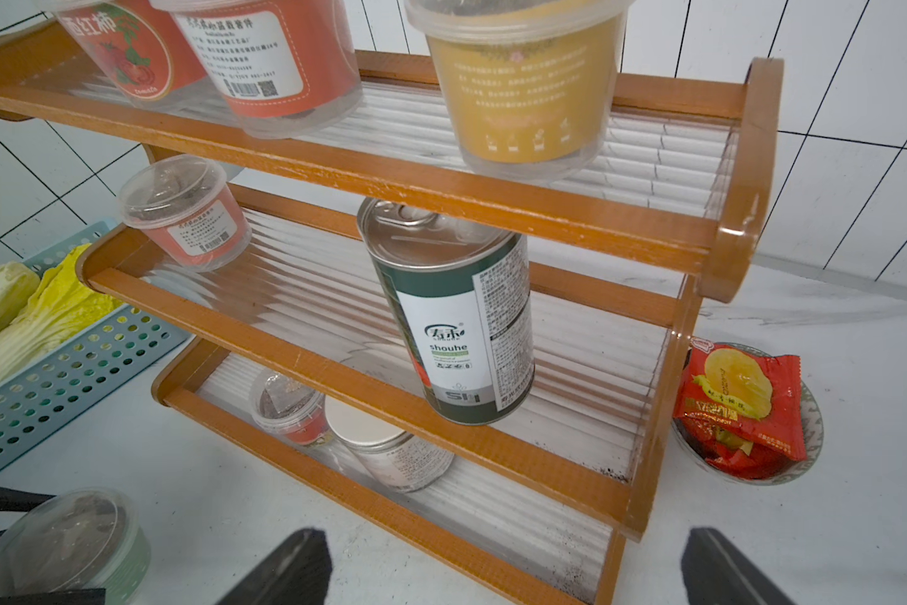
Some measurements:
| the yellow cup located at (526, 58) from fingertips, gripper axes | right: 0.5 centimeters, up: 9.5 centimeters, forward: 8.6 centimeters |
| the green cup located at (69, 551) lateral position vs fingertips | left: 29.5 centimeters |
| alignment offset from the gripper axis to the tin can located at (455, 318) | left: 2.4 centimeters, up: 0.2 centimeters |
| the tin can located at (455, 318) approach depth from the fingertips | 10.3 centimeters |
